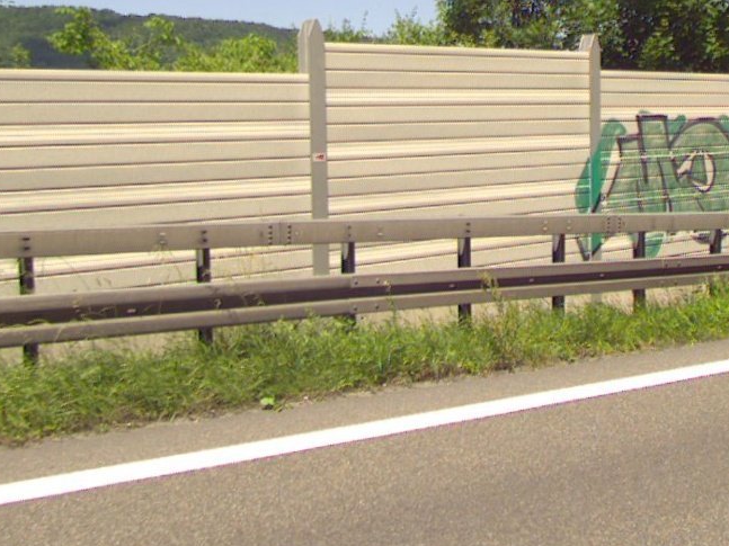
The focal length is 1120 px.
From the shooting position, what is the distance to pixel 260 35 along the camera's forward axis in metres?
16.3

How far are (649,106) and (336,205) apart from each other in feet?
16.2

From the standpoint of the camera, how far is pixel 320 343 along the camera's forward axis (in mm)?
8372

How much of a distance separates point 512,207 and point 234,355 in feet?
16.3

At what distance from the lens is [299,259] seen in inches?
413

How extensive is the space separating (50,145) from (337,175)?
2.84 meters

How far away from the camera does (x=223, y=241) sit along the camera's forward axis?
327 inches

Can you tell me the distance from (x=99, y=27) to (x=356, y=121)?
229 inches

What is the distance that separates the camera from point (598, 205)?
1303cm

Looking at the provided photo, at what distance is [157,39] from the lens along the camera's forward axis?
1397 centimetres

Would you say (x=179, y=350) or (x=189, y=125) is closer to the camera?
(x=179, y=350)

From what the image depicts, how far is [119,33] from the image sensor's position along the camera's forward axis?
15.3 metres

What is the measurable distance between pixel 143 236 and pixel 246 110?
1.45 meters

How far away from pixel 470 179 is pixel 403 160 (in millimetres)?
922

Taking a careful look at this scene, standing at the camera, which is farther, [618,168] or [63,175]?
[618,168]

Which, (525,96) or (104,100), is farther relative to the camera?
(525,96)

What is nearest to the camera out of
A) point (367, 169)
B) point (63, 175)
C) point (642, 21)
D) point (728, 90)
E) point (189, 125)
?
point (63, 175)

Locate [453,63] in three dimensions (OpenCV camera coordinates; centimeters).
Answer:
(92, -209, 1147)

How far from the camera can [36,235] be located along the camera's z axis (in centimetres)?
742

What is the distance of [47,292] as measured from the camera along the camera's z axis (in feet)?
23.9

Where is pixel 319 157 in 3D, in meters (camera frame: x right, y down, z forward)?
(-0.42, -1.05, 10.46)

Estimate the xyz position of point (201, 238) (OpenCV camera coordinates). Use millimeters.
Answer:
(-1215, -257, 8384)

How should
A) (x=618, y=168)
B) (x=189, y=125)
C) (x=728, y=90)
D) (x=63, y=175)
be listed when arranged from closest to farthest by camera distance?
1. (x=63, y=175)
2. (x=189, y=125)
3. (x=618, y=168)
4. (x=728, y=90)
